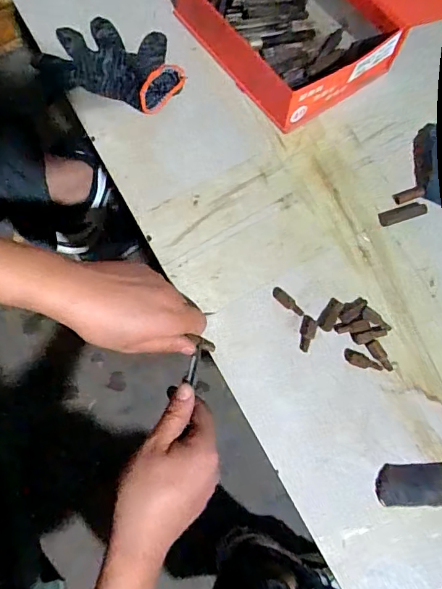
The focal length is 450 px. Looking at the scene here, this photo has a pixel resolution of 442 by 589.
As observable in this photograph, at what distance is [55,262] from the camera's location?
335 millimetres

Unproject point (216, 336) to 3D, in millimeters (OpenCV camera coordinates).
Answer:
(-4, 39, 416)

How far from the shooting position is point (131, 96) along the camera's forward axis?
0.488m

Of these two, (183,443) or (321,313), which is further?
(321,313)

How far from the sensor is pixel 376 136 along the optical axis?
1.571 feet

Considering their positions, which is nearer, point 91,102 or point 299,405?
point 299,405

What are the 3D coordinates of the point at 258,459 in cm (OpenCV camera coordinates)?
(6.6, 28.6, 78.4)

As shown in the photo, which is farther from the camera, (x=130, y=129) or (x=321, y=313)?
(x=130, y=129)

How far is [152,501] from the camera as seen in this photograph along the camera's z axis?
1.075 ft

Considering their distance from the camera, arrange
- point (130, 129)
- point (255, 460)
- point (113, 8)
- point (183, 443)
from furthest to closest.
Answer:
point (255, 460) → point (113, 8) → point (130, 129) → point (183, 443)

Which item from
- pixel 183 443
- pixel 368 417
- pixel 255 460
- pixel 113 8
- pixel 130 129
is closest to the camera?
pixel 183 443

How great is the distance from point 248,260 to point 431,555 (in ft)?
0.950

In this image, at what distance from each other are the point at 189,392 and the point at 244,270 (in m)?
0.128

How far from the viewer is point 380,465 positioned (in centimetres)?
38.1

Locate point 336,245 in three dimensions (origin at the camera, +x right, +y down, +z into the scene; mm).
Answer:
(112, -48, 439)

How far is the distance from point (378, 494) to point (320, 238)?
9.19 inches

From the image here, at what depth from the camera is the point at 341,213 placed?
1.471 feet

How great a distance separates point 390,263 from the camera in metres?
0.434

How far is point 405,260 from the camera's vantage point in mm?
434

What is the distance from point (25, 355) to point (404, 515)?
0.711 metres

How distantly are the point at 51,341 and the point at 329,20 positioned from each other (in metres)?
0.706

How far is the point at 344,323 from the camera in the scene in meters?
0.411

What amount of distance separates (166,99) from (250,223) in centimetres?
17.1
